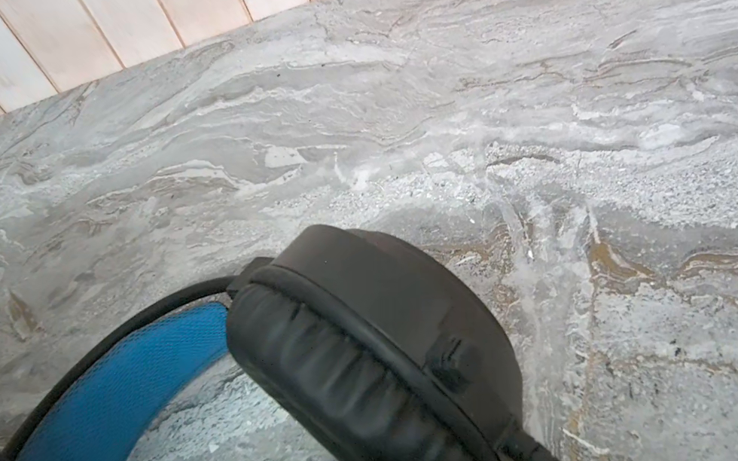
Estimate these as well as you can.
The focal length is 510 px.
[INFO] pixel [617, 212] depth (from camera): 24.0cm.
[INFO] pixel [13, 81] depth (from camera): 57.1cm.
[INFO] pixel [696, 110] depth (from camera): 26.6cm.
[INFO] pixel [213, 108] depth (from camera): 42.4cm.
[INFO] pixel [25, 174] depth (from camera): 44.8cm.
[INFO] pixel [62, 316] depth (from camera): 31.8cm.
